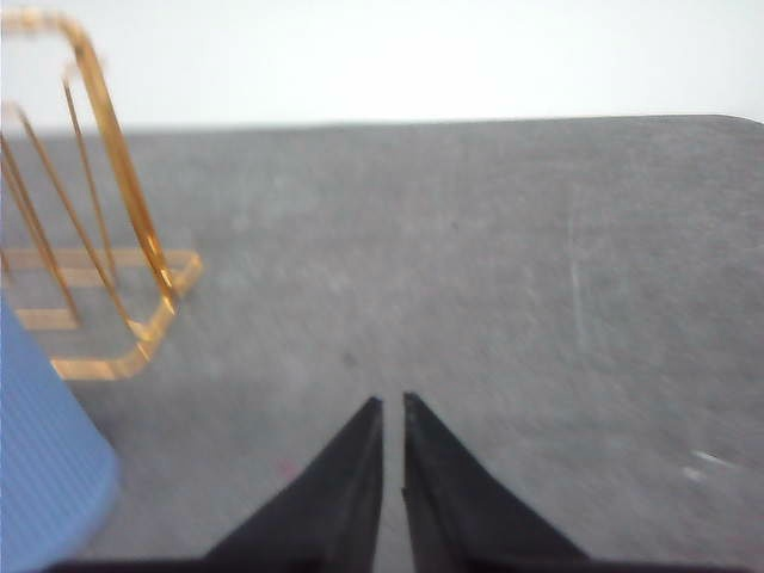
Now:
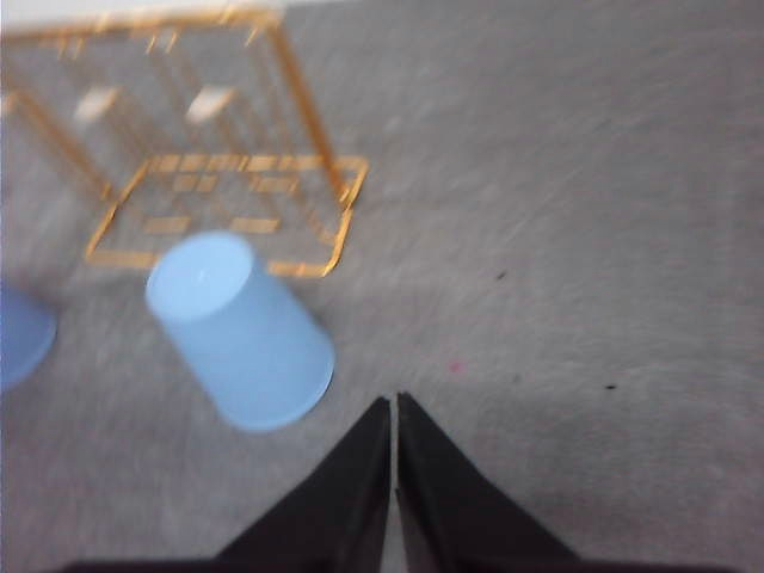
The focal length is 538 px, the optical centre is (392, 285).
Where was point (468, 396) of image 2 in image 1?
hidden
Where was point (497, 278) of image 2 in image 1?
[341, 363]
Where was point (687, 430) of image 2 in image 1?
[571, 516]
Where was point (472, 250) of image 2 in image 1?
[315, 335]
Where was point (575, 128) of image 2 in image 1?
[425, 228]
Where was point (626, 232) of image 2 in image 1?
[480, 313]
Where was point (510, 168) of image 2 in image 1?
[360, 261]
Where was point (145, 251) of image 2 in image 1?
out of view
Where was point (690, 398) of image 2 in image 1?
[569, 477]
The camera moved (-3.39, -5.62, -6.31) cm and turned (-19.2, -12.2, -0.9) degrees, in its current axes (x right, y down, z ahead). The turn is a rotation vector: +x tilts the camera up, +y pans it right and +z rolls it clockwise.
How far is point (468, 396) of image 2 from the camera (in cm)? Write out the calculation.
Match in image 1: hidden, so can't triangulate
Depth ≈ 32.6 cm
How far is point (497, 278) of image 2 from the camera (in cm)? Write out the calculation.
Match in image 1: (341, 363)
Lens distortion: small
Without the rotation = (341, 363) rotated by (19.2, 12.2, 0.9) degrees = (457, 180)
Shift in y = 180 − 278 = -98 px
Pixels from centre = 180 − 285 = -105 px
Depth = (focal length × move down − pixels from centre × move ahead) / shift = (538 × (-5.62) − (-105) × (-6.31)) / (-98) = (-3023.56 − 662.55) / (-98) = -3686.11 / (-98) = 37.6 cm
